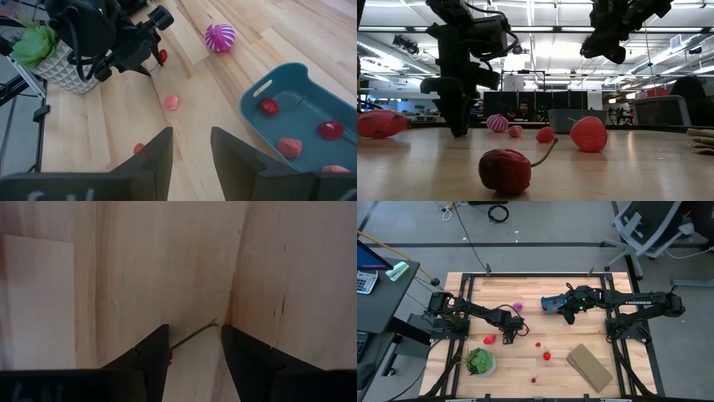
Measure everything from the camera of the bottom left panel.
> How far does the thin green cherry stem @ column 196, row 332 sit from the gripper fingertips?
3 mm
